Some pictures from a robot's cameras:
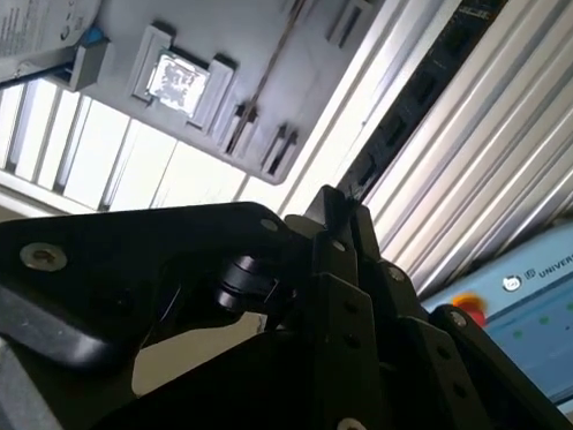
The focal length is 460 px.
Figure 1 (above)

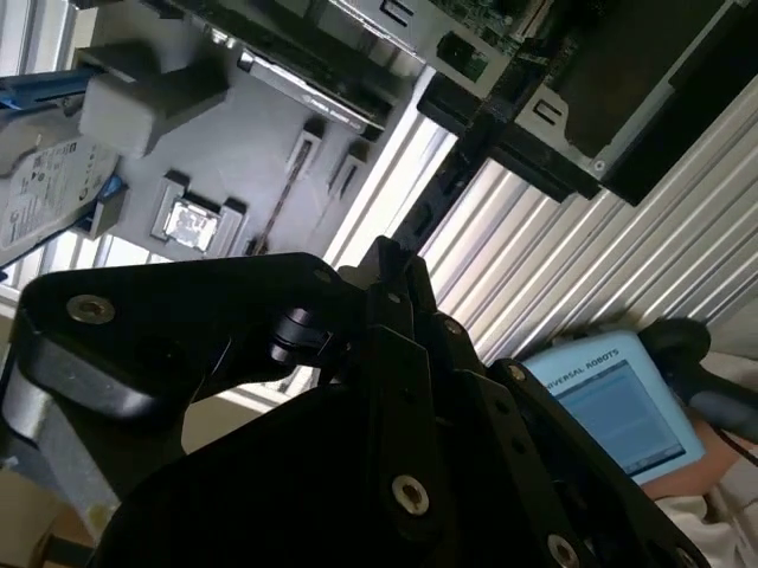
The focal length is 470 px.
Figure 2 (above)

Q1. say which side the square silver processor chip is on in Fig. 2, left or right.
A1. left

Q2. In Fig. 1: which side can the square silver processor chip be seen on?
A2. left

